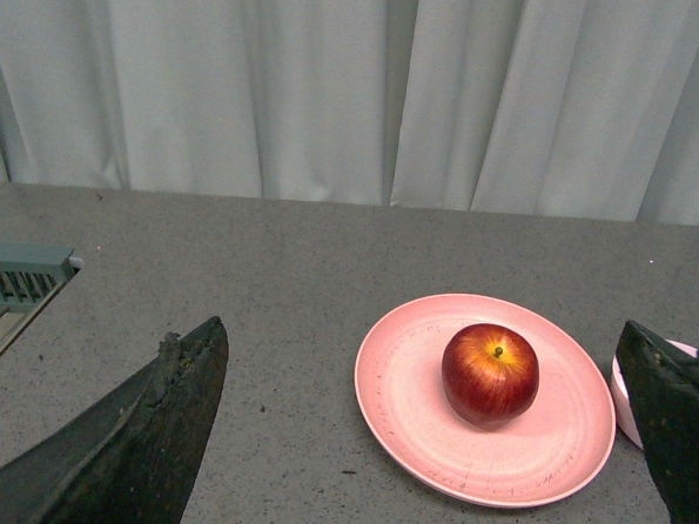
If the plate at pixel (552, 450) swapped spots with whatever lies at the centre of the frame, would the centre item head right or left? right
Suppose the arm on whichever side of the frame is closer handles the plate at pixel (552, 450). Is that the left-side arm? no
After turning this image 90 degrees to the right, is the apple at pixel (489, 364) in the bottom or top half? bottom
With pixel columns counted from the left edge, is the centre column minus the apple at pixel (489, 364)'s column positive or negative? negative
